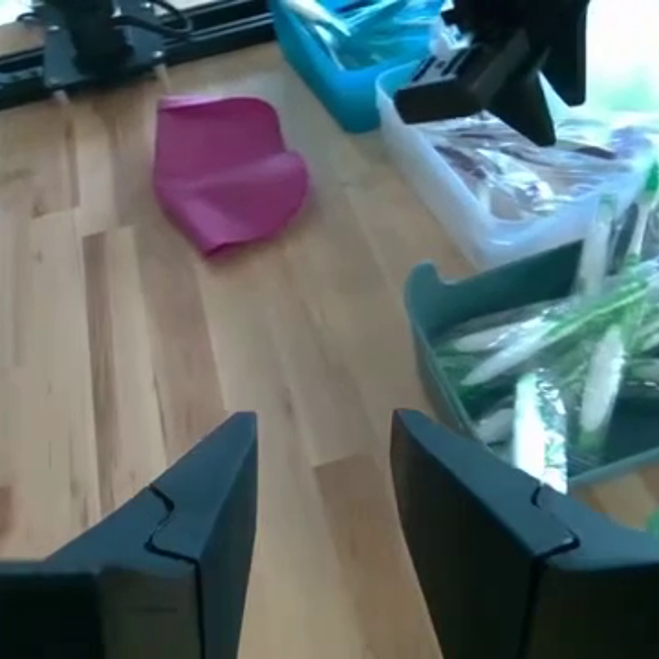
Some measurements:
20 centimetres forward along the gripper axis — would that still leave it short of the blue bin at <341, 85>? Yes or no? yes
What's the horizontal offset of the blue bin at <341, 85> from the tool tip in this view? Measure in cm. right: 4 centimetres
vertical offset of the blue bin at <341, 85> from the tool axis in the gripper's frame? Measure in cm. up: 7 centimetres
